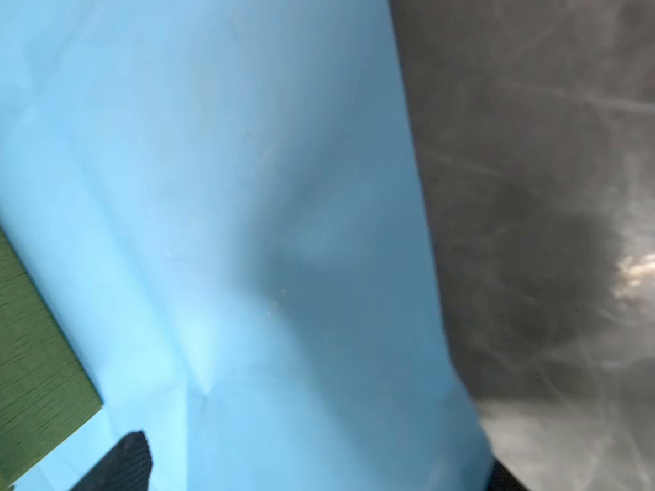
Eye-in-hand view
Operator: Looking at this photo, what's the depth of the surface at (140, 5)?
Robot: 0.098 meters
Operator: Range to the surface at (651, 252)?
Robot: 0.085 meters
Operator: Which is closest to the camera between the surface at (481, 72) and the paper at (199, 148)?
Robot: the surface at (481, 72)
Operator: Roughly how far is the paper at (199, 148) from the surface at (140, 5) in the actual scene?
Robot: 0.039 meters
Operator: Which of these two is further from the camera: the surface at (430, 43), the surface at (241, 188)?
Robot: the surface at (241, 188)
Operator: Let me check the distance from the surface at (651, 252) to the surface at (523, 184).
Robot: 0.028 meters
